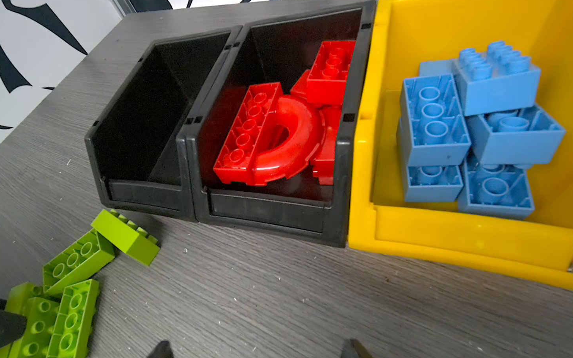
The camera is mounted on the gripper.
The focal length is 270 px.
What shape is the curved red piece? It is a rounded ring or arch shape.
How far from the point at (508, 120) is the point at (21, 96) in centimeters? ~79.3 cm
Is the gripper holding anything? No, the gripper doesn't appear to be holding anything clearly in view.
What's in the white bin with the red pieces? Red toy pieces, but that bin is black.
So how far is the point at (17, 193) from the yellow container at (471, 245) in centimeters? 53.7 cm or so.
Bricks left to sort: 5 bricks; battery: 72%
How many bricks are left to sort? 5 bricks
